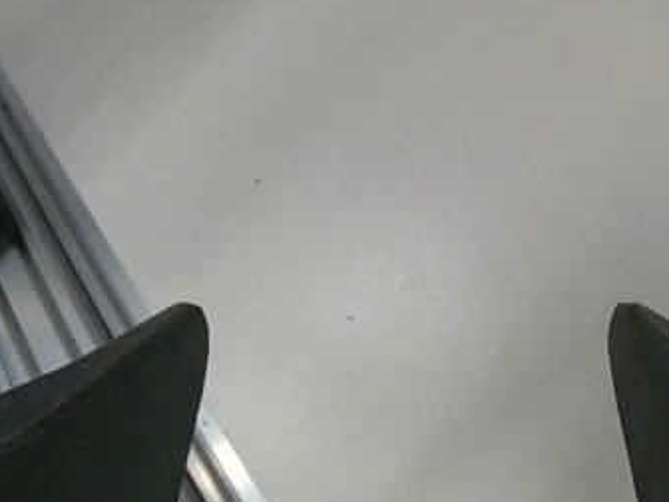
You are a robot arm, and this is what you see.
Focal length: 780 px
Prompt: Could you work out the distance between the spot at (478, 379) and the spot at (660, 447) in metres? Return JSON.
Response: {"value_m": 0.276}

Prompt: Check the photo: how much farther is the spot at (102, 12) than the spot at (660, 447) in metres? Return JSON.
Response: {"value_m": 0.536}

Prompt: For this image, determine the depth of the spot at (180, 160). (Unit: metres) Return JSON.
Response: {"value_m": 0.545}

Prompt: depth from camera for the spot at (478, 379)
(Unit: metres) Return JSON.
Response: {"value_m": 0.388}

Prompt: Which is at a greater distance from the camera, the spot at (148, 230) or the spot at (321, 371)? Return JSON.
Response: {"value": "spot at (148, 230)"}

